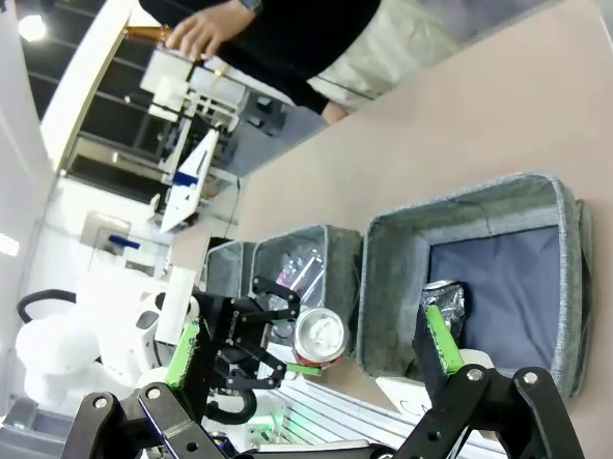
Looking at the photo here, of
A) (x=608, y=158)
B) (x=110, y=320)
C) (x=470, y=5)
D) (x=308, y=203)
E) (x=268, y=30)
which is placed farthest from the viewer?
(x=470, y=5)

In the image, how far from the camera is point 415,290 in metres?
0.52

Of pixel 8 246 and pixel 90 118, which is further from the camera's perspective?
pixel 90 118

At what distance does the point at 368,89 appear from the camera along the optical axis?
883 millimetres

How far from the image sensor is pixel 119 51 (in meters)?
4.70

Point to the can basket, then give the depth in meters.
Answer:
(399, 277), 0.531 meters

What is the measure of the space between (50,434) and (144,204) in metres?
3.47

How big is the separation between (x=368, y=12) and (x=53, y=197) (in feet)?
17.20

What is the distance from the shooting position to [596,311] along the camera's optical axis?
0.993 ft

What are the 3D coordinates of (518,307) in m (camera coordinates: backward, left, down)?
(-0.385, -0.245, 0.089)

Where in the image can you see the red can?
[321,335]

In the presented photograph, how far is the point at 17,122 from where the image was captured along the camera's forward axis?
292.6 cm

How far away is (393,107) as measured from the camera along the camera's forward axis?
0.71 meters

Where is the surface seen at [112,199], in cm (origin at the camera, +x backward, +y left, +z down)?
(-496.6, 279.3, -43.8)

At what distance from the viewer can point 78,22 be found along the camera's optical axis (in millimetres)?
4187

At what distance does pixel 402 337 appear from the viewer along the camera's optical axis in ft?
1.68

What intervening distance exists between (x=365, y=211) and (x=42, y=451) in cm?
449.4

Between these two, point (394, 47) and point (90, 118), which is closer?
point (394, 47)

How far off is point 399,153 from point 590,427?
0.54 meters
